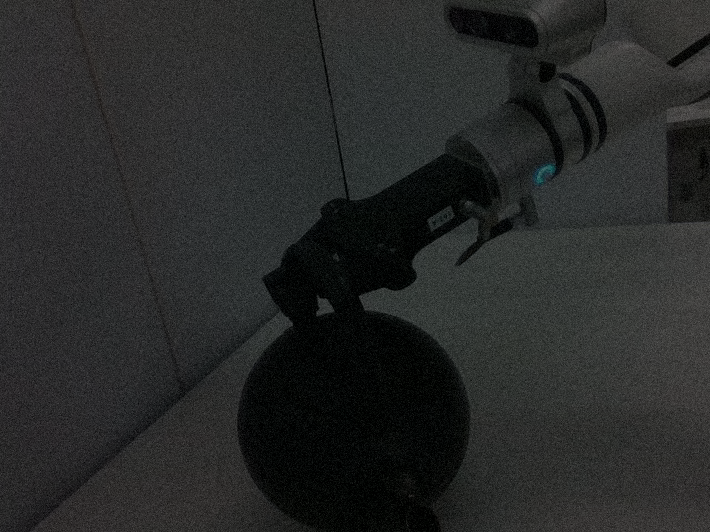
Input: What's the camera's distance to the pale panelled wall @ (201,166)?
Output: 646 millimetres
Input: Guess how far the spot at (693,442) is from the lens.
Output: 417 millimetres
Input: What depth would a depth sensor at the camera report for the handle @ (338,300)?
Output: 338 millimetres
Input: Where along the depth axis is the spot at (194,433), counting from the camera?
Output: 541 millimetres
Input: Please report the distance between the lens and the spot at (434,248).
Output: 868 millimetres
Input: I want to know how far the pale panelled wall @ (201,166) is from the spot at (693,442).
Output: 466 millimetres
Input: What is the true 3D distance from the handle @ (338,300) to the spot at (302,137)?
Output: 519 millimetres
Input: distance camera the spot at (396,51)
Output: 835 millimetres
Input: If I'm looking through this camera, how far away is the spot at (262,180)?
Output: 743 millimetres
